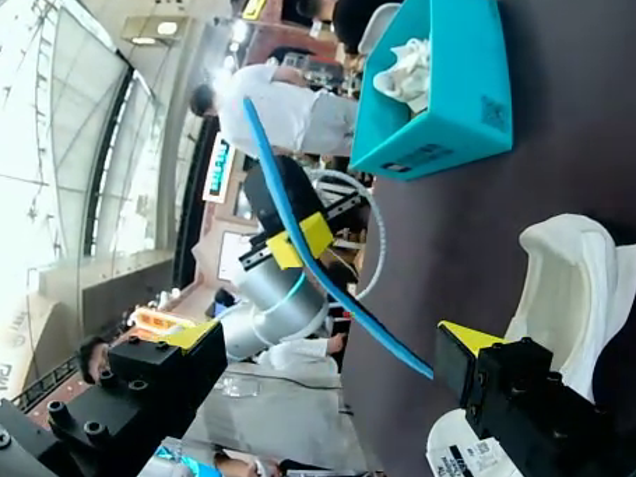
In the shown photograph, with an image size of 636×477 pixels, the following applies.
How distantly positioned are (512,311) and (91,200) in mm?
6450

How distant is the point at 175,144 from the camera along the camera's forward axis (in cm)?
592.9

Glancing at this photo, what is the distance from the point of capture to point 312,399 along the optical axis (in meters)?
0.91

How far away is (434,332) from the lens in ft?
1.51

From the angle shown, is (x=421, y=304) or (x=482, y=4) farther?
(x=421, y=304)

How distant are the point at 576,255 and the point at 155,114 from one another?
7118mm

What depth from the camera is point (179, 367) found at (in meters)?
0.08

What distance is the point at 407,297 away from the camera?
581mm

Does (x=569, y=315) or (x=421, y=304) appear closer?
(x=569, y=315)

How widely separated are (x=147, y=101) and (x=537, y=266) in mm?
7112

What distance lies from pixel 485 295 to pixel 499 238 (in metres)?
0.08

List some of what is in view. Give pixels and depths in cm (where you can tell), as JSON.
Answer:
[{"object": "insole", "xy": [364, 315]}, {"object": "shoe", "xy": [576, 281], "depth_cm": 15.7}]

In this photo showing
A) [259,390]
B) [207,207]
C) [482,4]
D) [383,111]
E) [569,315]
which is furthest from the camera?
[207,207]

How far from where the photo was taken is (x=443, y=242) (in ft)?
1.57

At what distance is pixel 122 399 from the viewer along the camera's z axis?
0.06 m

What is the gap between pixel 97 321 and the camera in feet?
14.38

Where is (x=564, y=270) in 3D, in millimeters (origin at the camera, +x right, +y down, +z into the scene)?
(189, 29, 168)

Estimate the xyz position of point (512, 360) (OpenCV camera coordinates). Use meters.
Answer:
(0.052, 0.034, 0.062)
